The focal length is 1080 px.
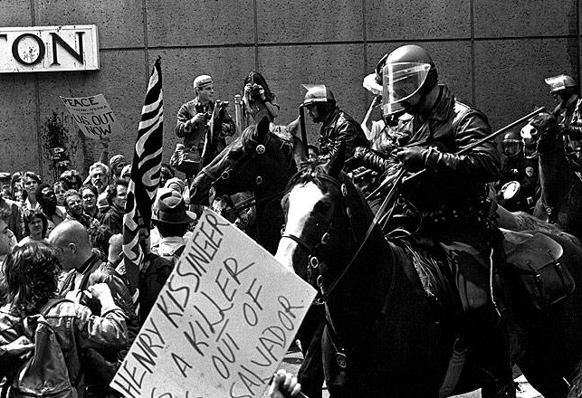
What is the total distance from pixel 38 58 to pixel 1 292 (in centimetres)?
1156

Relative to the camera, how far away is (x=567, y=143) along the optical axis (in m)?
13.2

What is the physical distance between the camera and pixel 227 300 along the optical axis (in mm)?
3642

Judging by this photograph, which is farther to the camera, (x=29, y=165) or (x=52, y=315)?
(x=29, y=165)

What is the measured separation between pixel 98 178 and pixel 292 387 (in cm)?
948

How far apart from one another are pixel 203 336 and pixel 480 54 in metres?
14.7

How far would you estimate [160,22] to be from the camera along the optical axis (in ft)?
55.7

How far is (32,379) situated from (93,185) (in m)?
7.31

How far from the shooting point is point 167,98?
16989 millimetres

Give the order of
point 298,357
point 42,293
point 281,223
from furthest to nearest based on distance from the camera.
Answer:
point 298,357, point 281,223, point 42,293

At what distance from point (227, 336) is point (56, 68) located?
13.8 m

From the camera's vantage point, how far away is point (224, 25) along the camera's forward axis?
56.0 ft

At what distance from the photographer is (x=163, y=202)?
708 cm

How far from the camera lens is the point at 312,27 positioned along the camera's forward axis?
17.2 metres

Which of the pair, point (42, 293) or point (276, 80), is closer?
point (42, 293)

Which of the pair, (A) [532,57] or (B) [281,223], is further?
(A) [532,57]

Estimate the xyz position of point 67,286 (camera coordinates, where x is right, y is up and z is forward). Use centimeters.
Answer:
(-132, -52, 639)

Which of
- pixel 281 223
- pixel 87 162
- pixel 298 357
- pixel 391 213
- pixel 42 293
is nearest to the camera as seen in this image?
pixel 42 293

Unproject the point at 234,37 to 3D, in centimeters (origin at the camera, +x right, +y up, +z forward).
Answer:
(-88, 254, 1709)

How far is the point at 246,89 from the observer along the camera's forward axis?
1094cm

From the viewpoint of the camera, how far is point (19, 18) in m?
16.8

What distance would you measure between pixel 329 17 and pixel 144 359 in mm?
14084

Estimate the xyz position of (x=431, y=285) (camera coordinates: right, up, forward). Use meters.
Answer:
(0.77, -0.47, 5.91)
